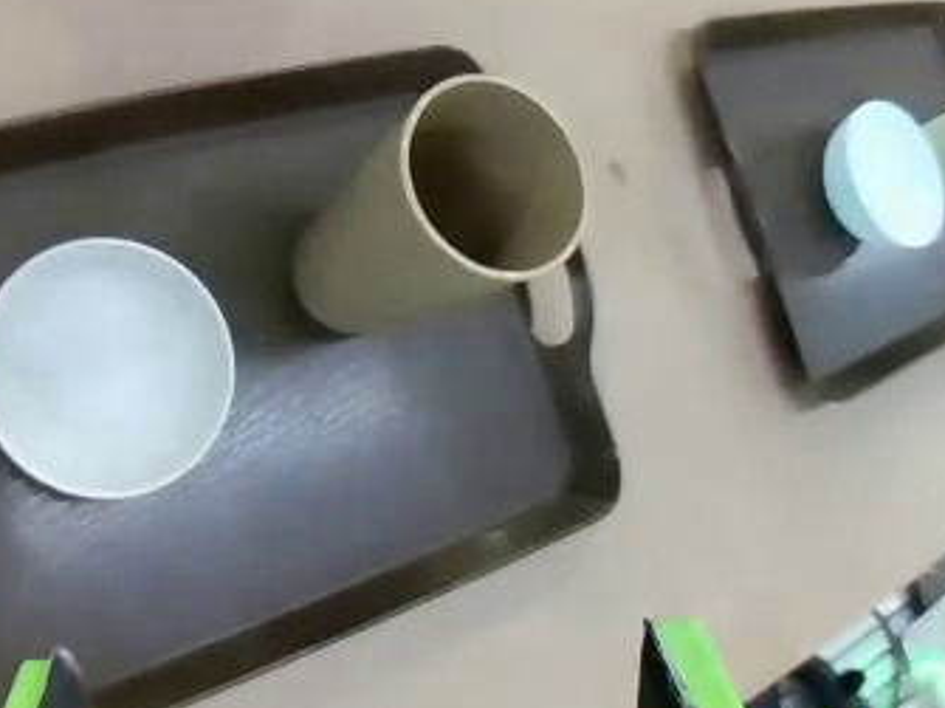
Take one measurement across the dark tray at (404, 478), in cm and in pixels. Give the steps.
Actual size ≈ 28.5 cm
Edge pixels: (146, 101), (280, 657)
Size in pixels = sqrt((280 - 146)^2 + (657 - 101)^2) = 572 px
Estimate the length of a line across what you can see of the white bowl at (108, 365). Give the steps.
Actual size ≈ 11.8 cm
Edge pixels: (104, 238), (104, 500)
Size in pixels = 500 - 238 = 262 px
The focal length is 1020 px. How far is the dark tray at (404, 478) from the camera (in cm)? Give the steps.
Distance from the camera = focal length * actual size / size in pixels = 1020 * 28.5 / 572 = 50.8 cm
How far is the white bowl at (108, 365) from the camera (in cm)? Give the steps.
Distance from the camera = focal length * actual size / size in pixels = 1020 * 11.8 / 262 = 45.9 cm
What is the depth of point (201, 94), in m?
0.509
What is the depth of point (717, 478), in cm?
64.6
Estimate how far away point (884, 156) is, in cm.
70.4
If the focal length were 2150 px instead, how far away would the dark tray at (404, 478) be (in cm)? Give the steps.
Distance from the camera = focal length * actual size / size in pixels = 2150 * 28.5 / 572 = 107.1 cm
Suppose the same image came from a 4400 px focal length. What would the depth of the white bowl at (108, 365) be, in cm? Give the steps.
Distance from the camera = focal length * actual size / size in pixels = 4400 * 11.8 / 262 = 198.2 cm
